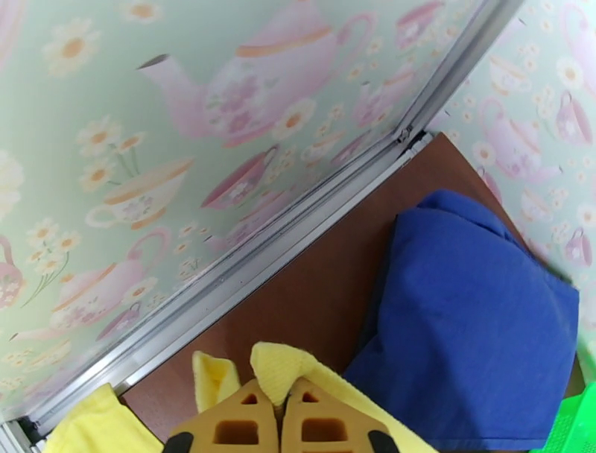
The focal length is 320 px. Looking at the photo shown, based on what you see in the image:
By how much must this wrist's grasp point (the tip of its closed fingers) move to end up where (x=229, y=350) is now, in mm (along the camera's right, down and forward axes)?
(-55, 63, 196)

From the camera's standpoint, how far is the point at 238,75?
0.127 meters

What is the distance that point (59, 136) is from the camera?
0.081m

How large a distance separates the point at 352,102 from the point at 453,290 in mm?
197

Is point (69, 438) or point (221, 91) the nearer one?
point (221, 91)

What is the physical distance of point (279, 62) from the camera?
13.8cm

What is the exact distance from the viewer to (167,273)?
0.880 ft

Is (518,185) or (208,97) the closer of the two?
(208,97)

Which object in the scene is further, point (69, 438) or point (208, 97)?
point (69, 438)

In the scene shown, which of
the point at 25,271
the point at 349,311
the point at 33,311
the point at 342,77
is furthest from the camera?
the point at 349,311

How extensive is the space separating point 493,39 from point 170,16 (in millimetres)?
349

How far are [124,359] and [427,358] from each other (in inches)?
12.70

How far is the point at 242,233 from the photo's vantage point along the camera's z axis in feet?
1.099

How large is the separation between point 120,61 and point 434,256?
0.913 ft

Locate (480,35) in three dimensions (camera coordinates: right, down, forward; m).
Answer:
(0.219, -0.222, 0.234)

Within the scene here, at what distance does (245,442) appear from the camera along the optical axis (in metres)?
0.072

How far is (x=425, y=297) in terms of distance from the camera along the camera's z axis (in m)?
0.265

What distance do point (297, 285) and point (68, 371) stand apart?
0.280 metres

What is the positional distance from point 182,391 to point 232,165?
8.62 inches

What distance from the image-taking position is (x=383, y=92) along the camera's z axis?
273 mm

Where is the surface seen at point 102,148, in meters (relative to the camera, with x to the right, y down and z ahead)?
(-0.071, -0.034, 0.103)

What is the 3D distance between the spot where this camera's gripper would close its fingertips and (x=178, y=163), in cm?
12.0

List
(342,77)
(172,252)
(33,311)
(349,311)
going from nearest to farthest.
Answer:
(33,311)
(342,77)
(172,252)
(349,311)

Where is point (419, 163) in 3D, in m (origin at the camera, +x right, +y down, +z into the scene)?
(0.182, -0.096, 0.386)

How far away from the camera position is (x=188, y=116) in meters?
0.128

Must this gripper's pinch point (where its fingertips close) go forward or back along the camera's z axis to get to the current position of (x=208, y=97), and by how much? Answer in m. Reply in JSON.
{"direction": "forward", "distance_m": 0.036}

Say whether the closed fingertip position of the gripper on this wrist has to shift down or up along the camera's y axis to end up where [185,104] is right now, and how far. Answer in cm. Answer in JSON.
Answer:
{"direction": "up", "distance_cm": 10.4}
